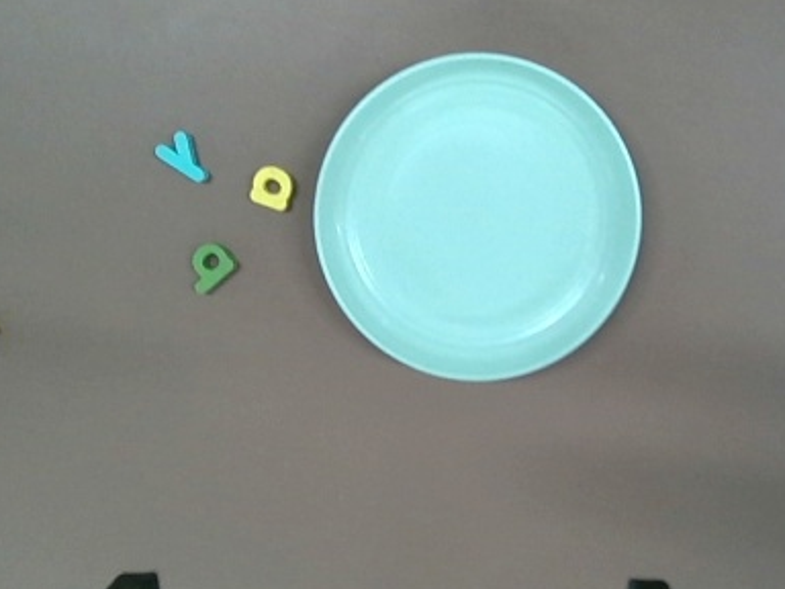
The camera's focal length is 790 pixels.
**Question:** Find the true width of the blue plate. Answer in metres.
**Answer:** ~0.197 m

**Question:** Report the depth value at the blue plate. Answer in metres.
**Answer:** ~0.499 m

